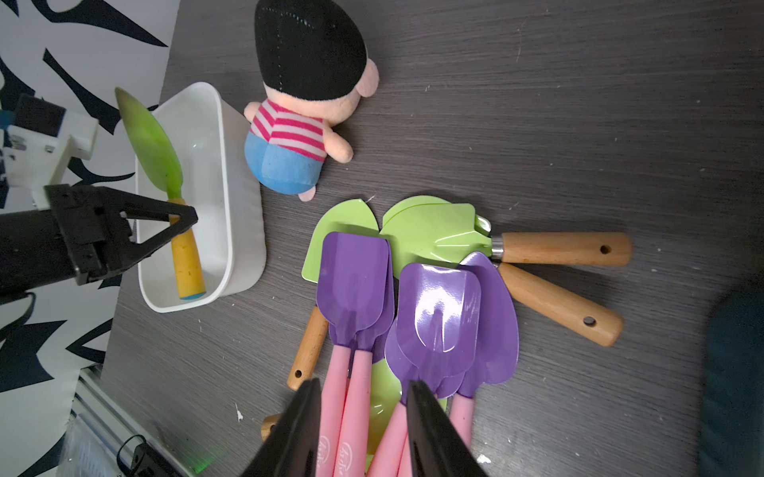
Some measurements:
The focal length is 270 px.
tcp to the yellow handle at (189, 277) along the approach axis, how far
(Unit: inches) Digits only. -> 6.5
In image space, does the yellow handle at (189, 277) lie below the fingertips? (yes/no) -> no
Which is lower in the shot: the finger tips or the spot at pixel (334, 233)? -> the finger tips
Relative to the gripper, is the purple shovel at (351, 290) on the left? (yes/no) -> yes
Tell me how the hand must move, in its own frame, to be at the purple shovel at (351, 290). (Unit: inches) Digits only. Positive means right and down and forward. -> (-0.8, 2.8, 6.0)
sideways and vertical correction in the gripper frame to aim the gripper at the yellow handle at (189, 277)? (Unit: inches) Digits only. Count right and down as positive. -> (-7.3, 2.6)
